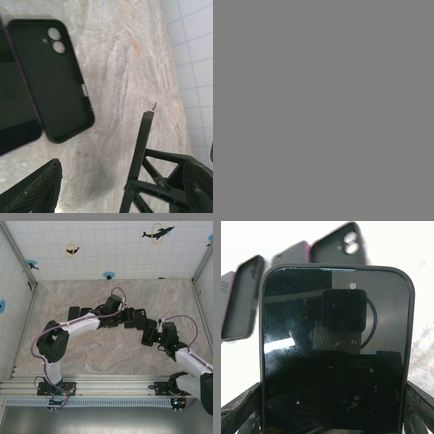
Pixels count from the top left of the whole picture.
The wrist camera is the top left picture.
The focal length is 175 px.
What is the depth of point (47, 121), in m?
0.21
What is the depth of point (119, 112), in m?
0.31
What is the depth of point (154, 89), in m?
0.40
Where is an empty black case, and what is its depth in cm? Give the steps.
Location: (52, 80)
Endpoints: (33, 19), (76, 134)
Size in pixels = √((76 - 33)² + (134 - 19)²) = 123 px
Physical size ≈ 15.1 cm
Distance = focal length · physical size / size in pixels = 175 · 15.1 / 123 = 21.5 cm
